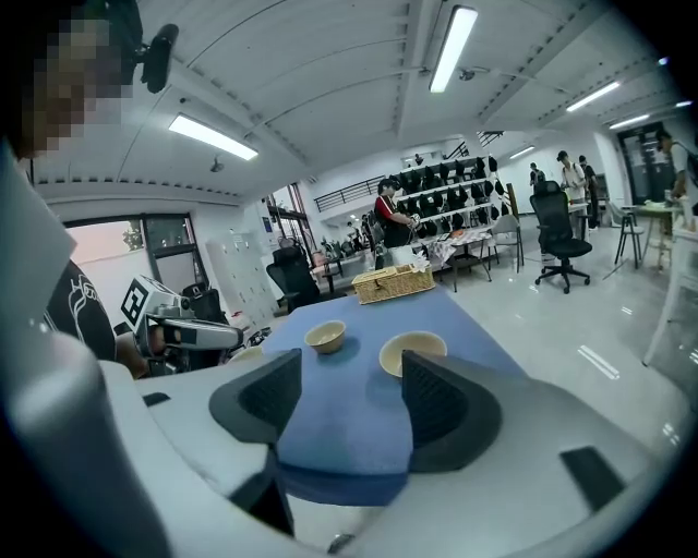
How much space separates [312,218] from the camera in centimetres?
631.4

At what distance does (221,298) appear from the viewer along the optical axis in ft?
8.748

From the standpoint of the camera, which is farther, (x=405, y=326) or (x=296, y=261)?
(x=296, y=261)

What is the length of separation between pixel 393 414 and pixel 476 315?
6.084 ft

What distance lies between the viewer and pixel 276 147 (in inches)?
80.63

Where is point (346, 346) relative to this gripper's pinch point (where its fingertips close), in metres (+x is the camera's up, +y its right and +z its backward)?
(-0.145, -0.008, -0.326)

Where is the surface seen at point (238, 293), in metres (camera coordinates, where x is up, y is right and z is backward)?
(-0.349, -2.042, -2.614)

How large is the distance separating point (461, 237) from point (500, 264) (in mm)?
1304

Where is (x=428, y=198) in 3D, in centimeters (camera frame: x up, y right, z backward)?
(122.6, 123.8, -238.9)

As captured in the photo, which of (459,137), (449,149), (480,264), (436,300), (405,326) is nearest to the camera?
(405,326)

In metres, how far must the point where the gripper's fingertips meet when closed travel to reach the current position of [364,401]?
0.225

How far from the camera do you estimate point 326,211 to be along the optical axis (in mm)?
6195

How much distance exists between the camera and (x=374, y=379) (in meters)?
0.291

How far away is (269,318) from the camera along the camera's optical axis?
10.490ft

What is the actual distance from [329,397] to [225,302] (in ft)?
11.285

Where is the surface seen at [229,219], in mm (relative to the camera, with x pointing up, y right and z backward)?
(1300, -2889, -3267)

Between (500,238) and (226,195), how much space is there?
17.880 feet

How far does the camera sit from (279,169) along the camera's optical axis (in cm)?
303.0

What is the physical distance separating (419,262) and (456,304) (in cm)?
20.1

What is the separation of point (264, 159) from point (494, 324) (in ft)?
13.707

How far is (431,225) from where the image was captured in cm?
240.0

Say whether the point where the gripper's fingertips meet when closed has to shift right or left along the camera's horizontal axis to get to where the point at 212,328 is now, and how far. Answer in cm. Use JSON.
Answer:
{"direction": "left", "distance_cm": 17.1}

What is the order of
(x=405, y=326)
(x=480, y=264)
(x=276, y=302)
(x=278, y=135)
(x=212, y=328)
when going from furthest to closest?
(x=276, y=302) > (x=480, y=264) > (x=278, y=135) > (x=405, y=326) > (x=212, y=328)

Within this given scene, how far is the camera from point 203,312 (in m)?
1.624

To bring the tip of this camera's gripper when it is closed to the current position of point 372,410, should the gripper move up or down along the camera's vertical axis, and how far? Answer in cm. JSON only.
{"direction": "down", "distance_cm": 17.4}

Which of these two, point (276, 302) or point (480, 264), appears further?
point (276, 302)

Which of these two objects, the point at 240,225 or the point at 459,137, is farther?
the point at 459,137
